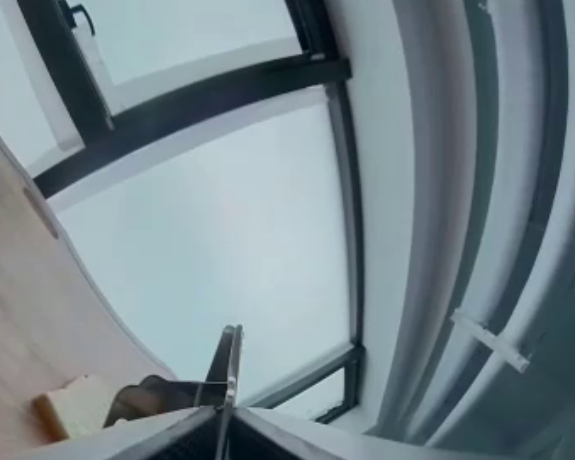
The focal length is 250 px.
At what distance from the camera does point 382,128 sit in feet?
3.235

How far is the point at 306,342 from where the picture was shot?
59.84 inches

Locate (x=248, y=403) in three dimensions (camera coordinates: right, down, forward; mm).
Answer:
(-212, 1134, 1432)

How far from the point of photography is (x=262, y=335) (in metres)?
1.305

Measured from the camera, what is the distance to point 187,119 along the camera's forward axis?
0.727 metres

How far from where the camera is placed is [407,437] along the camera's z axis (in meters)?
1.921

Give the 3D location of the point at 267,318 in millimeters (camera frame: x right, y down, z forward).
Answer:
(-95, 457, 1282)

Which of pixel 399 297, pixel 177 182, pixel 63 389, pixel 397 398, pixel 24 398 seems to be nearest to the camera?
pixel 24 398

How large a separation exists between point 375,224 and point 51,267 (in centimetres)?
123.9

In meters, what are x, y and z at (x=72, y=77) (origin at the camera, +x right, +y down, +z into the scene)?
(-0.569, -0.478, 0.537)

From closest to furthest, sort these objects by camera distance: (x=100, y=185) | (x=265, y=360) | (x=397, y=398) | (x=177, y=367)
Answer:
(x=100, y=185), (x=177, y=367), (x=265, y=360), (x=397, y=398)

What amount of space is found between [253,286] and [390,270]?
67.2cm

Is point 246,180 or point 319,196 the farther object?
point 319,196

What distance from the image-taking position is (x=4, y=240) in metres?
0.221

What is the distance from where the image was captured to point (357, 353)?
173.9 cm

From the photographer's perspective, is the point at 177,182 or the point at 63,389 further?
the point at 177,182

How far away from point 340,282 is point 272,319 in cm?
45.4

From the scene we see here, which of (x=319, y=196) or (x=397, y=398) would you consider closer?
(x=319, y=196)

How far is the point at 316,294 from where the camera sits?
1412 mm

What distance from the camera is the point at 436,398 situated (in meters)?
1.494

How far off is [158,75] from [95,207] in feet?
1.597

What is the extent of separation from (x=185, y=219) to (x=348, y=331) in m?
1.375

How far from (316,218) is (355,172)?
0.890 feet
